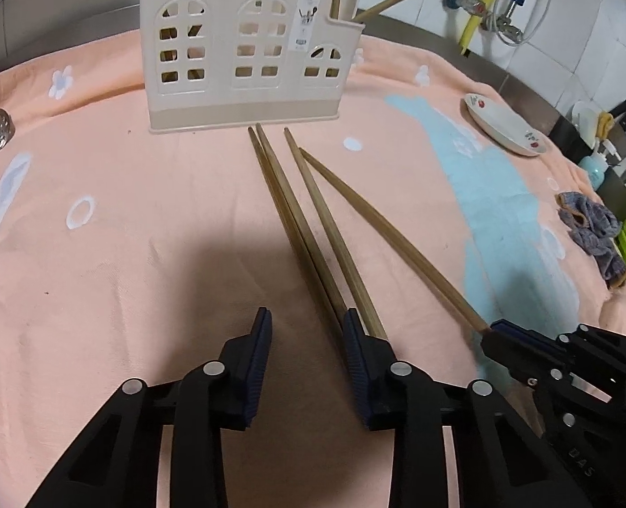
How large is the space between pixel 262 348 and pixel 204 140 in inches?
7.13

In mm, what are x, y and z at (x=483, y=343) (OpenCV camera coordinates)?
(98, 51, 130)

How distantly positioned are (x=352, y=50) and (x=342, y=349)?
0.25 m

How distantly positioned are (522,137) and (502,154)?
0.472ft

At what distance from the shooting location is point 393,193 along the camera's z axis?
211mm

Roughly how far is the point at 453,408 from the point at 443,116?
0.43m

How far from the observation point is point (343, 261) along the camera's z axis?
0.530 feet

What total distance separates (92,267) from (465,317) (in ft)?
0.76

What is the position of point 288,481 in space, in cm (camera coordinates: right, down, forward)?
(-1.0, 10.0, 9.0)

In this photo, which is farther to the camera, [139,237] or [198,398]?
[139,237]

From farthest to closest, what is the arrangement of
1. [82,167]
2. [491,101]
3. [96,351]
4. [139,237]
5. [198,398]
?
[491,101], [82,167], [139,237], [96,351], [198,398]

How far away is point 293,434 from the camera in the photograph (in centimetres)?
10.3

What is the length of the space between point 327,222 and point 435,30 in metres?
0.47

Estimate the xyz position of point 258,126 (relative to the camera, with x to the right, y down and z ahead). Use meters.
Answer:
(-0.048, -0.113, 0.223)

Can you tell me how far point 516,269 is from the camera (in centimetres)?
19.5

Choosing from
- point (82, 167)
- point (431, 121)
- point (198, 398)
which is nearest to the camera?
point (198, 398)

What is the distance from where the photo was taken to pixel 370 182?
0.21 meters

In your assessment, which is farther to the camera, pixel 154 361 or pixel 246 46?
pixel 246 46

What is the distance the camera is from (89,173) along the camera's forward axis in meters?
0.16

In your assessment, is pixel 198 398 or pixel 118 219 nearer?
pixel 198 398

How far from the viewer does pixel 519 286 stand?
0.18 metres

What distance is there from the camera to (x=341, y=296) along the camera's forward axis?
0.15 m

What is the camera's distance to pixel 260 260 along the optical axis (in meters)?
0.15
